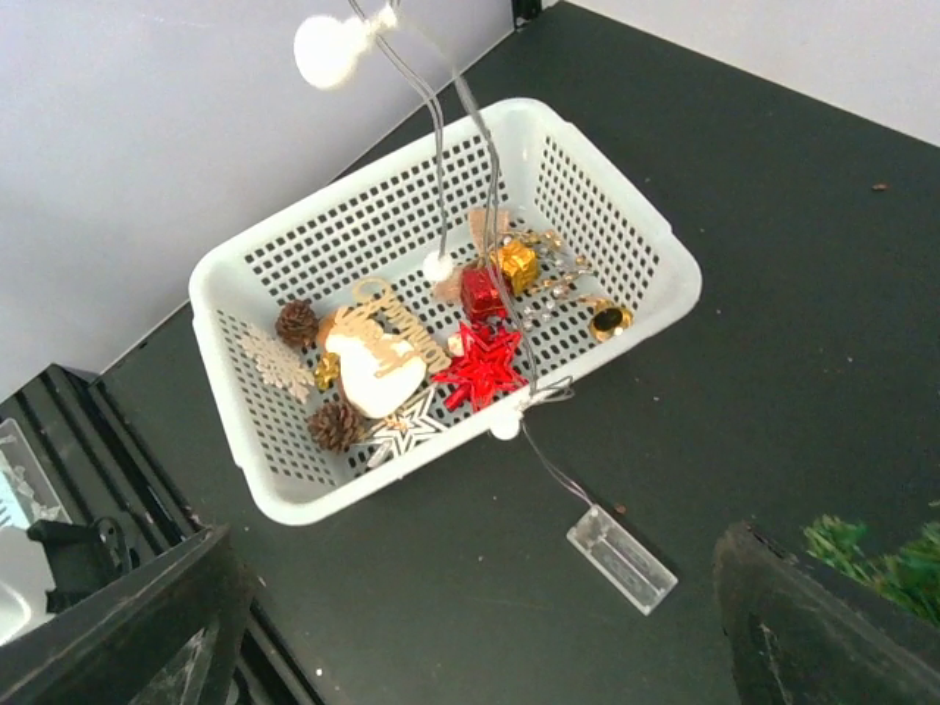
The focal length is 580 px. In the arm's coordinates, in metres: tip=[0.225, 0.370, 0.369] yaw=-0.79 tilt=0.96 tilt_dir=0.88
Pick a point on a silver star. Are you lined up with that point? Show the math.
Silver star: pixel (397, 434)
Where the gripper would land, going straight down: (556, 642)
Offset right in the image: about -0.120 m
Offset up in the image: about 0.159 m
Image right, in the arm's axes = (cos(yaw), sin(yaw)) = (cos(-0.79), sin(-0.79)) = (0.704, -0.710)
Image up, in the arm's axes = (-sin(yaw), cos(yaw)) = (0.710, 0.704)
Move = offset right * image right + offset up * image up = -0.120 * (0.704, -0.710) + 0.159 * (0.710, 0.704) = (0.028, 0.197) m
Goal = tip + move = (0.225, 0.370) + (0.028, 0.197) = (0.253, 0.567) m
Distance to move = sqrt(0.028^2 + 0.197^2) = 0.199 m
Lined up (within 0.02 m)? 0.199 >= 0.02, so no
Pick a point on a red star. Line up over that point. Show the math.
Red star: pixel (481, 373)
Where the gripper would land, going straight down: (556, 642)
Offset right in the image: about -0.047 m
Offset up in the image: about 0.204 m
Image right, in the arm's axes = (cos(yaw), sin(yaw)) = (cos(-0.79), sin(-0.79)) = (0.704, -0.710)
Image up, in the arm's axes = (-sin(yaw), cos(yaw)) = (0.710, 0.704)
Move = offset right * image right + offset up * image up = -0.047 * (0.704, -0.710) + 0.204 * (0.710, 0.704) = (0.112, 0.177) m
Goal = tip + move = (0.225, 0.370) + (0.112, 0.177) = (0.337, 0.547) m
Distance to move = sqrt(0.112^2 + 0.177^2) = 0.209 m
Lined up already (within 0.02 m)? 0.209 >= 0.02, so no
